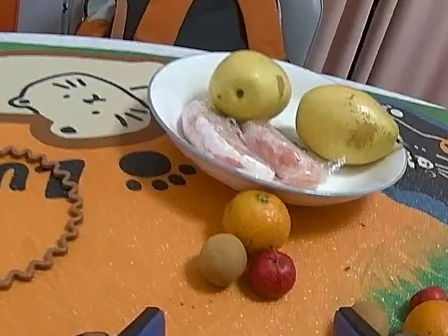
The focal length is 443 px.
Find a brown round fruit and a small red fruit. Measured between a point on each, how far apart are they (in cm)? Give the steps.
Brown round fruit: pixel (222, 259), depth ≈ 23.3 cm
Small red fruit: pixel (271, 273), depth ≈ 23.7 cm
Difference in the image plane ≈ 2.7 cm
Depth difference = 23.7 - 23.3 = 0.4 cm
Straight-line distance = √(difference in the image plane² + depth difference²) = √(2.7² + 0.4²) = 2.7 cm
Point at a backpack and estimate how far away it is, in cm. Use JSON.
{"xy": [197, 0], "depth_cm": 69.2}
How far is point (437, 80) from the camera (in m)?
1.792
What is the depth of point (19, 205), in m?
0.247
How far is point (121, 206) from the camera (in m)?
0.271
